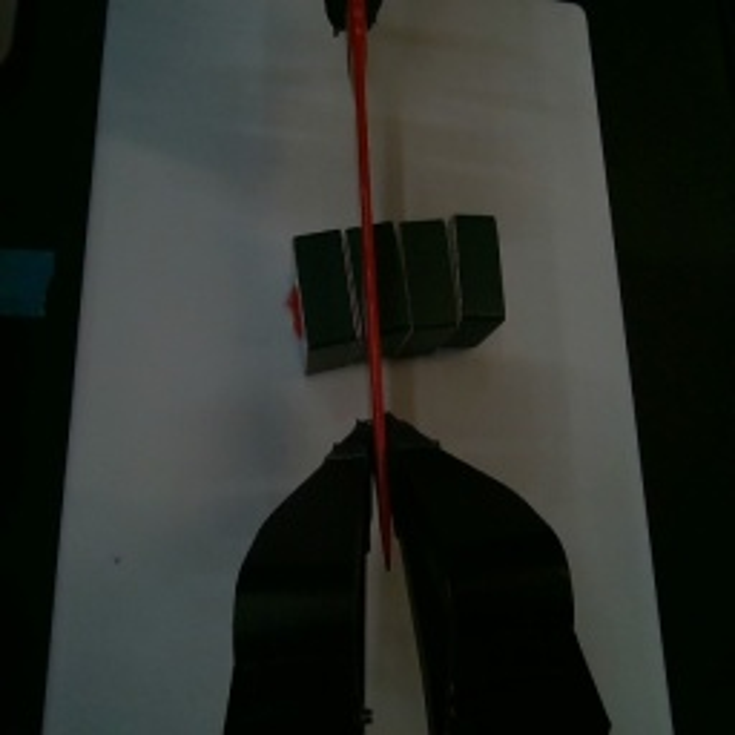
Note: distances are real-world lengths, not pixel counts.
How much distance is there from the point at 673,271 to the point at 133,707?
0.946ft

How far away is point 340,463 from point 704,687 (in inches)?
7.56

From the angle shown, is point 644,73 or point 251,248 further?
point 644,73

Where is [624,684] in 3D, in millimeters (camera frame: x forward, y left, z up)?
(184, -107, -100)

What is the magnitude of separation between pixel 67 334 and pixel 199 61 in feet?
0.386

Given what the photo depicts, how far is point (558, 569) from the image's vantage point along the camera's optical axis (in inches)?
2.81

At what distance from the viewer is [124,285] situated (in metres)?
0.193

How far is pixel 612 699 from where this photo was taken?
0.183 meters

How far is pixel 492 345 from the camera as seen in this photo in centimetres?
20.8

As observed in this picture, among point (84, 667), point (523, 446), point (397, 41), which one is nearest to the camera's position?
point (84, 667)

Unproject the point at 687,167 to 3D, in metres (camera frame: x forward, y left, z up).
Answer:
(0.245, -0.178, 0.084)

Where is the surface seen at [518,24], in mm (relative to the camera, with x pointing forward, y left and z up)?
(249, -85, 147)

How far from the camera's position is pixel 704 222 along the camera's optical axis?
0.239m

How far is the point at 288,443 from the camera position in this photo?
0.189 metres

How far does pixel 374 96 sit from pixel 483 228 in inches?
3.58

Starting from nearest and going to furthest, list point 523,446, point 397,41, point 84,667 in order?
point 84,667 → point 523,446 → point 397,41

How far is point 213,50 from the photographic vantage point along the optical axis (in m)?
0.222

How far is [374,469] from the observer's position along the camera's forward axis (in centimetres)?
12.2

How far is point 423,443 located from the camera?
0.118 meters

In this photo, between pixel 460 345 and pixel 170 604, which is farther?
pixel 460 345

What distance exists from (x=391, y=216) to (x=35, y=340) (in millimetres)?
161

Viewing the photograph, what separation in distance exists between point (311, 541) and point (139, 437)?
5.27 inches

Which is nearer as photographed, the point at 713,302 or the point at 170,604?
the point at 170,604
